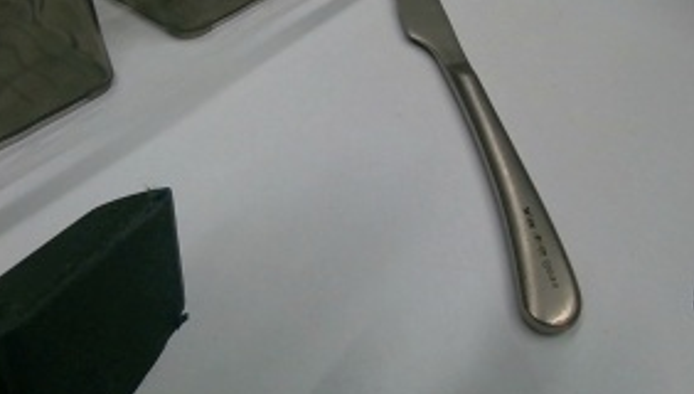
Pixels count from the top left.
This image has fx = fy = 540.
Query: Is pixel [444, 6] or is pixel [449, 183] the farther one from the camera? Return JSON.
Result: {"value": "pixel [444, 6]"}
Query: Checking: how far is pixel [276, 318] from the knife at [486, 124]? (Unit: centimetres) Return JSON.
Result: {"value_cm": 10.2}
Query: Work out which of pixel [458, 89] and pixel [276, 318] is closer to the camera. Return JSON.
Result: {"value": "pixel [276, 318]"}
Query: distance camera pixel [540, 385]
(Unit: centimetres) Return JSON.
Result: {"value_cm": 13.9}
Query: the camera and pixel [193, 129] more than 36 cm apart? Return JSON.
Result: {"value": false}
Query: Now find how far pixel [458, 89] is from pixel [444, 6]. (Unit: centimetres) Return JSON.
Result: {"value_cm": 6.8}
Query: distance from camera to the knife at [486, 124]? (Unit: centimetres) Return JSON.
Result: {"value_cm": 19.3}
